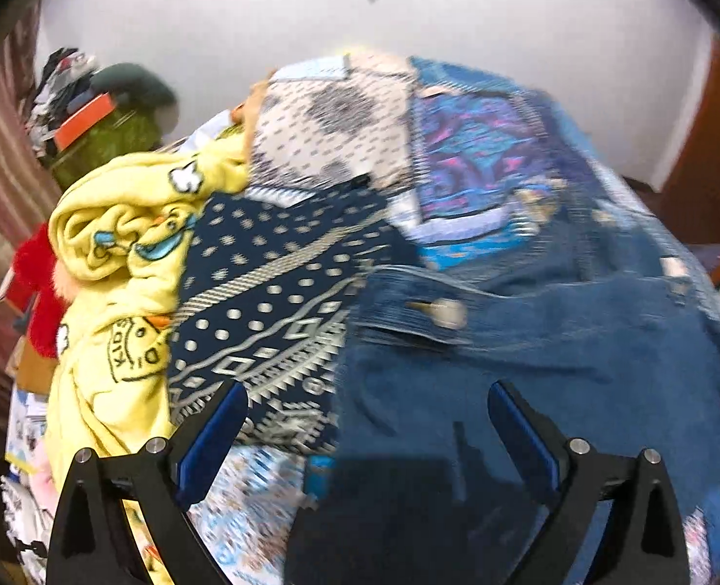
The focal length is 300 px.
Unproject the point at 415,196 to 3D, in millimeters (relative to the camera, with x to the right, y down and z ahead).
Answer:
(71, -124, 369)

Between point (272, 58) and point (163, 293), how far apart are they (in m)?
1.244

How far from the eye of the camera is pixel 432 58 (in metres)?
0.964

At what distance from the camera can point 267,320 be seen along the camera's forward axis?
0.221 meters

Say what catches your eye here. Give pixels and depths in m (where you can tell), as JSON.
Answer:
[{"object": "orange box", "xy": [84, 118]}, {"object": "navy patterned cloth", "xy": [268, 296], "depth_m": 0.232}, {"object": "yellow printed garment", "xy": [118, 258], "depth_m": 0.246}, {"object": "patchwork bed cover", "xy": [469, 146], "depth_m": 0.369}]

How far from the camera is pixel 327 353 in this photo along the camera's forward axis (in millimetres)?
218

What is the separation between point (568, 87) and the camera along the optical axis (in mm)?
948

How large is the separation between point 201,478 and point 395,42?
139.5 cm

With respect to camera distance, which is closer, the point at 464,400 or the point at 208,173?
the point at 464,400

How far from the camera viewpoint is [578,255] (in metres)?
0.192

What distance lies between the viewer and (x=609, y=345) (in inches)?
6.89

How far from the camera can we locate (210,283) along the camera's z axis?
22.3 cm

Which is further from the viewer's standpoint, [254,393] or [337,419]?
[254,393]

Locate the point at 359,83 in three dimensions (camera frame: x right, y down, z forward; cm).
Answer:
(-0.3, -33.4, 39.3)

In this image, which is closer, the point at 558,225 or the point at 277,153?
the point at 558,225

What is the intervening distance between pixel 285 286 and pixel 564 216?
0.242m

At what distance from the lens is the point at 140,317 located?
8.91 inches

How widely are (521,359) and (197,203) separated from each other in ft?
1.111
